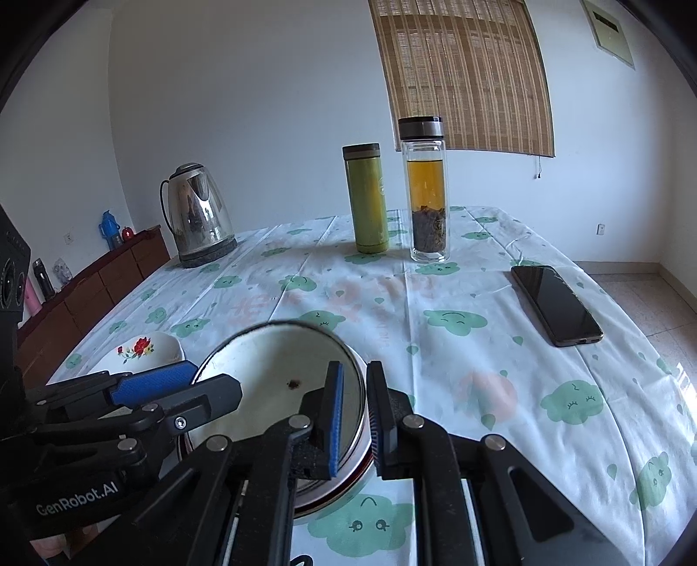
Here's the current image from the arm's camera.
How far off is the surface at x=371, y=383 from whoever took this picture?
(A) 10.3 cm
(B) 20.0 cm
A

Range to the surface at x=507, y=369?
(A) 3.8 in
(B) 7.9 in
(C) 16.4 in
B

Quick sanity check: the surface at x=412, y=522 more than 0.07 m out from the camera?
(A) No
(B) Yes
B

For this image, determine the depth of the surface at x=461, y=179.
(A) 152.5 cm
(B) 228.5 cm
A

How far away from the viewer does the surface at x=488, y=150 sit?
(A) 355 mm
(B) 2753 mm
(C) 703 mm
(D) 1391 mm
D

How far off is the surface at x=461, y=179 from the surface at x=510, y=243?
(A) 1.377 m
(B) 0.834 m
A

